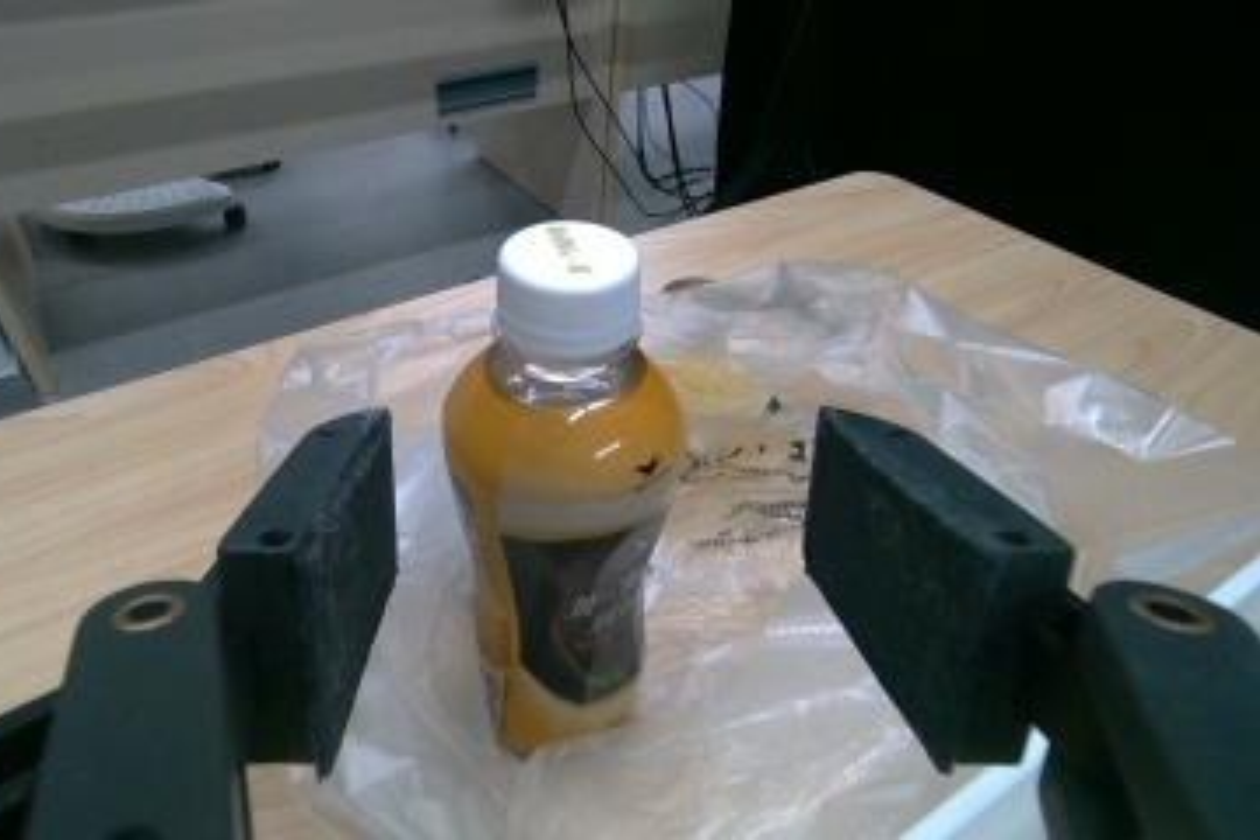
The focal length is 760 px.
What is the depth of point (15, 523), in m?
0.317
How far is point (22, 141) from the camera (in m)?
1.108
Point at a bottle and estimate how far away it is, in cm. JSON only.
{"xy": [565, 509], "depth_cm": 16.3}
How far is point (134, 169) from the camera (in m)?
1.206
